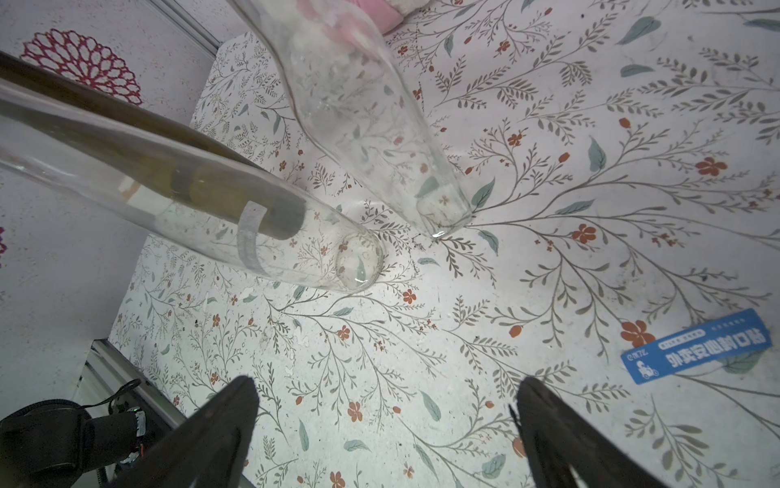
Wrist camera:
Input: Is the blue label at (659,364) on the left or right of the gripper as seen in the photo?
Output: right
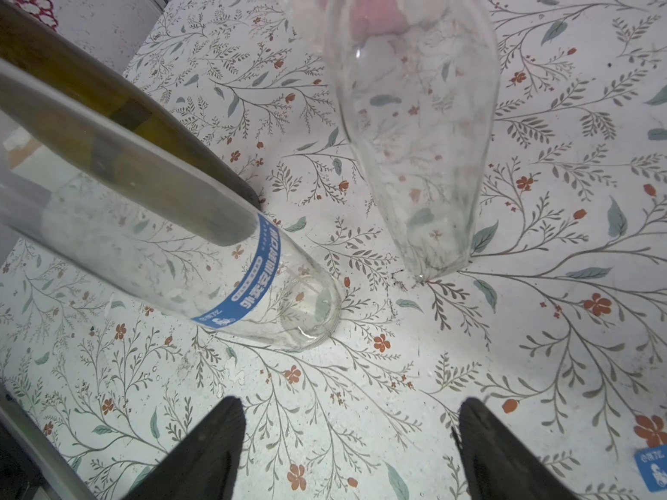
Input: Is the blue label at (255,283) on the left or right of the gripper as seen in the photo?
Output: left
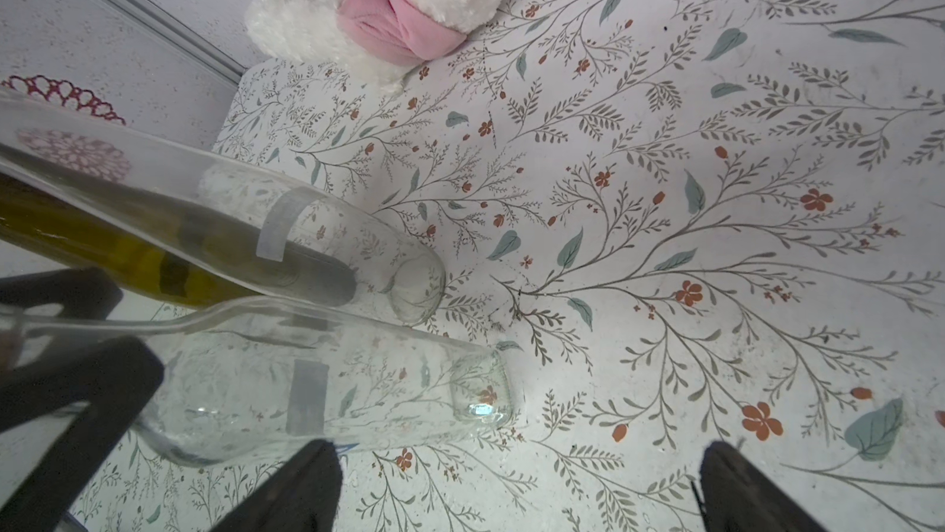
Input: Is the bottle at (68,246) on the left or right of the gripper as seen in the photo?
Output: left
